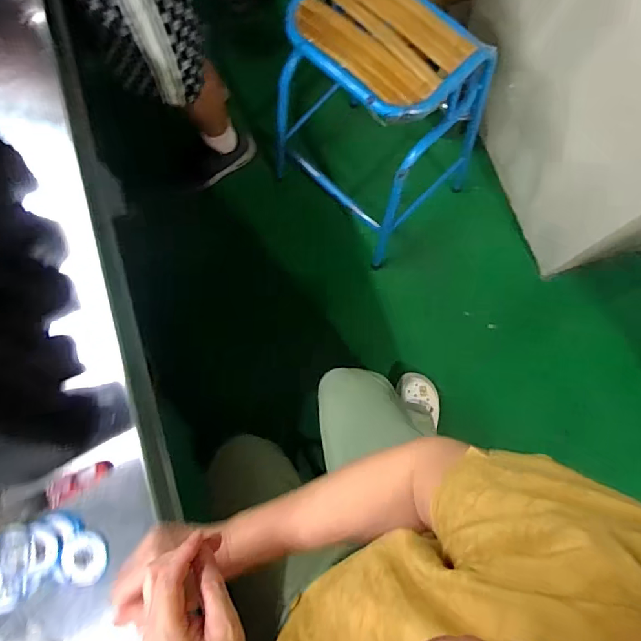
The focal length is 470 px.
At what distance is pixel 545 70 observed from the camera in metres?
0.987

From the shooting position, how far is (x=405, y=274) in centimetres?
124.2

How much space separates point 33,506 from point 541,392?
115.9 centimetres

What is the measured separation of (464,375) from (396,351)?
20.0 cm

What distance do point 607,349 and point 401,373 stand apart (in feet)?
1.785

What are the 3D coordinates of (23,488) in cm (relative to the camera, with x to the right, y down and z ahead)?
(-30.2, 17.1, 47.6)

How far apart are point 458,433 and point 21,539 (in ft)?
3.264

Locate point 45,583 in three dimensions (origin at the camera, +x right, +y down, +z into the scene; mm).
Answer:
(-269, 257, 458)

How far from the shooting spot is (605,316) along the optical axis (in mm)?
1233

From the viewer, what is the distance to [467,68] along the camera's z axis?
765 mm

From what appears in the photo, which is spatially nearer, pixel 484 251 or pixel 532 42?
pixel 532 42

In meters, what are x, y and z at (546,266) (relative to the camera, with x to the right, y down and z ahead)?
(0.592, -0.141, 1.223)

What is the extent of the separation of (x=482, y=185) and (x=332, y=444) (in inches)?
33.27

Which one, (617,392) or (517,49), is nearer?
(517,49)

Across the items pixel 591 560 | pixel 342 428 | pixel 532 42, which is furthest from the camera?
pixel 532 42

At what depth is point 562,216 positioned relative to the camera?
1.083m

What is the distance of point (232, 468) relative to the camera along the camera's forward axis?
665 millimetres

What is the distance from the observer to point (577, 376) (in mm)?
1226

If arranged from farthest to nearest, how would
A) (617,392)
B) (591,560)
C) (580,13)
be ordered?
(617,392) → (580,13) → (591,560)

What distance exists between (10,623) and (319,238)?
1.076m

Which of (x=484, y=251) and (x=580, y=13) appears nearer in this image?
(x=580, y=13)

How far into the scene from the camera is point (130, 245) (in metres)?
1.332

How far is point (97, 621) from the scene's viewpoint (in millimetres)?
437
